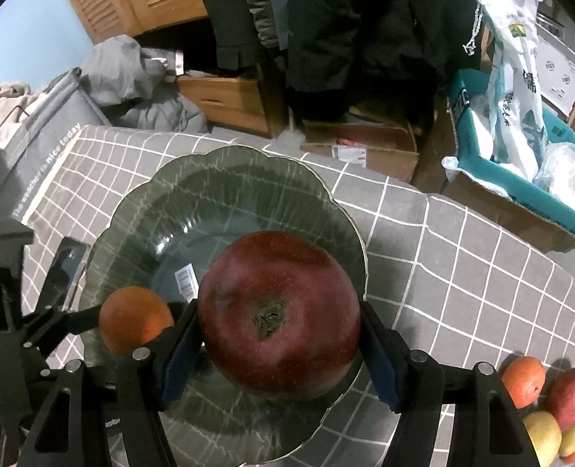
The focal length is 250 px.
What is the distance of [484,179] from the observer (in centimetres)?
26.2

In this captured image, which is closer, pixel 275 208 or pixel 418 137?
pixel 275 208

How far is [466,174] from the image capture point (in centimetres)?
27.5

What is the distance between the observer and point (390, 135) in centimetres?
55.8

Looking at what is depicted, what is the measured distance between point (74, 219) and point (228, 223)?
26.4cm

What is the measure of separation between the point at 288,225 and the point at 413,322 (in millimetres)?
125

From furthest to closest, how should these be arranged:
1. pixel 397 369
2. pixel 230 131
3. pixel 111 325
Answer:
pixel 230 131
pixel 111 325
pixel 397 369

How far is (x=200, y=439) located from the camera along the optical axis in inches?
5.80

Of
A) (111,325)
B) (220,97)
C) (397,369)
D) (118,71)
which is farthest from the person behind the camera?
(220,97)

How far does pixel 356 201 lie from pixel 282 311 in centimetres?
14.8

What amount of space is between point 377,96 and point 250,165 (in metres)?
0.62

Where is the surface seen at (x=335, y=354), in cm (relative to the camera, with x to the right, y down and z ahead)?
(1.6, 4.1, 7.7)

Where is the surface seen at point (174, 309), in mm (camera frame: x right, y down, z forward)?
(-100, 67, 201)

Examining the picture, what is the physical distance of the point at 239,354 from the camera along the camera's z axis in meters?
0.08

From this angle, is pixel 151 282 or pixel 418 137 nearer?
pixel 151 282

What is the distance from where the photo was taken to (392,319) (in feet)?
0.51

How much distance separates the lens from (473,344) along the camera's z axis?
0.487ft

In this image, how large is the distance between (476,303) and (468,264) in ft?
0.11

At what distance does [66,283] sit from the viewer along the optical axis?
0.729 ft

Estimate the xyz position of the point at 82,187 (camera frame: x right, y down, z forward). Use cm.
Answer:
(-31.8, -7.5, 29.2)

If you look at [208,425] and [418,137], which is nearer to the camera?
[208,425]

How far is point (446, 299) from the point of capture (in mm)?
161
